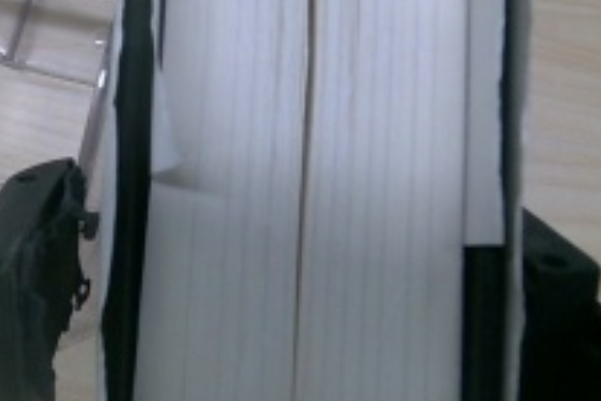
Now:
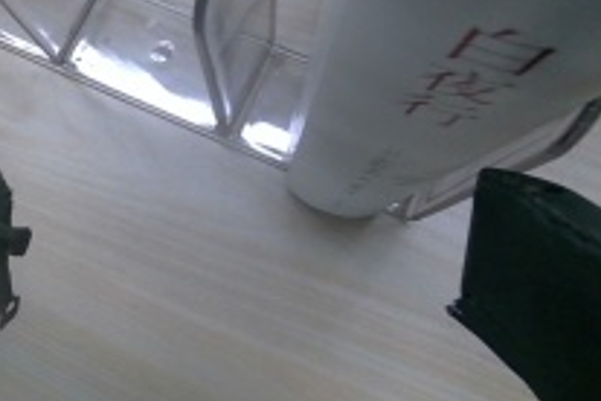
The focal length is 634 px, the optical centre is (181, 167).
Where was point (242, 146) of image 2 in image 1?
hidden
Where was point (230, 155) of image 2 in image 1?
hidden
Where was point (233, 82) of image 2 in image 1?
hidden
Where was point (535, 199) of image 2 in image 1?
on the gripper
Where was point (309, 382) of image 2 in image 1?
out of view
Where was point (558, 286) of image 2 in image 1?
on the gripper
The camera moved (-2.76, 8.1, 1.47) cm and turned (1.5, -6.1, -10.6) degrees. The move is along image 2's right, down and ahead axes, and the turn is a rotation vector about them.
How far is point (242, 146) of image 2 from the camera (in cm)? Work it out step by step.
Match in image 1: hidden, so can't triangulate
Depth: about 25.8 cm
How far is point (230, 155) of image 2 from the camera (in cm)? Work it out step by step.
Match in image 1: hidden, so can't triangulate
Depth: about 25.9 cm
